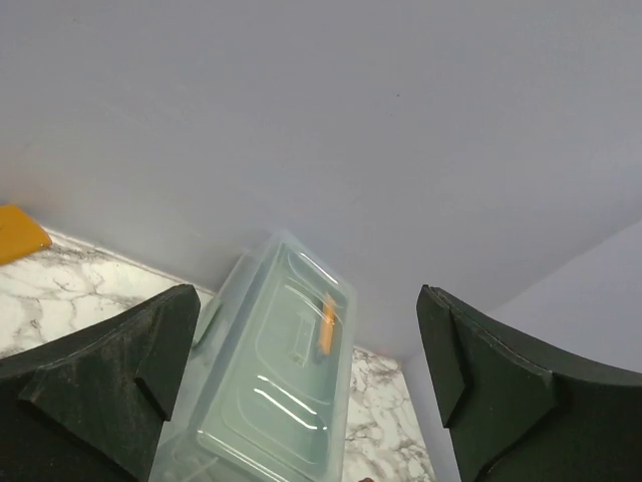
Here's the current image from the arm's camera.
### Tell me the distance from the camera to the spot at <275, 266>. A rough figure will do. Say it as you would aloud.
sixty-one centimetres

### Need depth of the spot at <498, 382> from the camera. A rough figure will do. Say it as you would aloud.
eight centimetres

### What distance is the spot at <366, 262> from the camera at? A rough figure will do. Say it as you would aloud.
seventy-nine centimetres

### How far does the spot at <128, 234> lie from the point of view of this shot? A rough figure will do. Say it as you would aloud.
sixty-five centimetres

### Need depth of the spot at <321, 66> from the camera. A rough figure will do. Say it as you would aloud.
fifty-one centimetres

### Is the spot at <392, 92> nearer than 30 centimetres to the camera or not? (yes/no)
no

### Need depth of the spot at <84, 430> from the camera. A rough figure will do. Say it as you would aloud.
eight centimetres

